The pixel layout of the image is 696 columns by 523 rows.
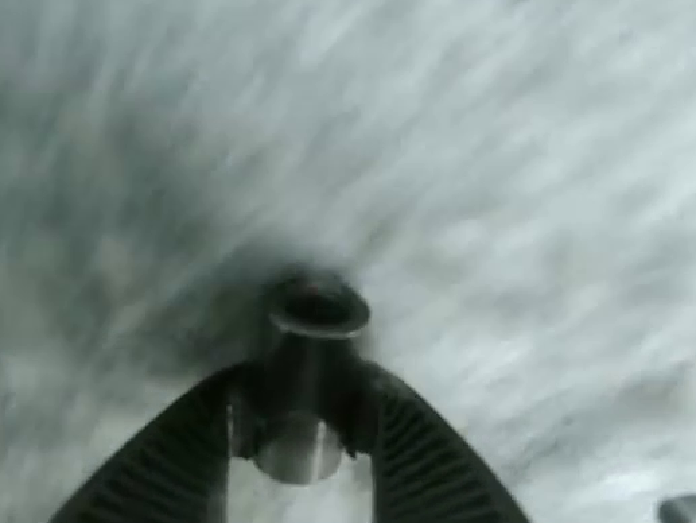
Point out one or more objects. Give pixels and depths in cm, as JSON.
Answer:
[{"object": "sleeve", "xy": [314, 330], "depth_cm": 10.3}]

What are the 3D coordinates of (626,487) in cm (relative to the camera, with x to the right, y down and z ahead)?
(6.8, 5.5, 15.0)

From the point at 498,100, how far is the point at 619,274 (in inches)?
1.76

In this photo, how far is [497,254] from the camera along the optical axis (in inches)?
4.59

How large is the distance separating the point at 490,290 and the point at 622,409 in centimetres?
4.6

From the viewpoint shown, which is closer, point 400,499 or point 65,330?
point 400,499

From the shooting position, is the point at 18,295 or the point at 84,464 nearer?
the point at 18,295

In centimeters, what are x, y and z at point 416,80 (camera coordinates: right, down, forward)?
(1.1, -2.9, 9.9)

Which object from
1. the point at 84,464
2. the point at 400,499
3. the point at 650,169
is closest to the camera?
the point at 400,499

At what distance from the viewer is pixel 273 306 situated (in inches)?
4.25

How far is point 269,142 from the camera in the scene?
10.3cm

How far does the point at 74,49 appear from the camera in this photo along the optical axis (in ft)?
0.307

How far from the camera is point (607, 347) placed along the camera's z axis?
12.9 cm

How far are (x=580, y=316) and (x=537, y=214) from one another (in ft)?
0.086

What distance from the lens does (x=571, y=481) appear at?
0.487 ft

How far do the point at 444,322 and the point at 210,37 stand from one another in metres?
0.069

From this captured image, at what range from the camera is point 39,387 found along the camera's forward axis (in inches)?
4.97

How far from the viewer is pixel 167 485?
87 mm
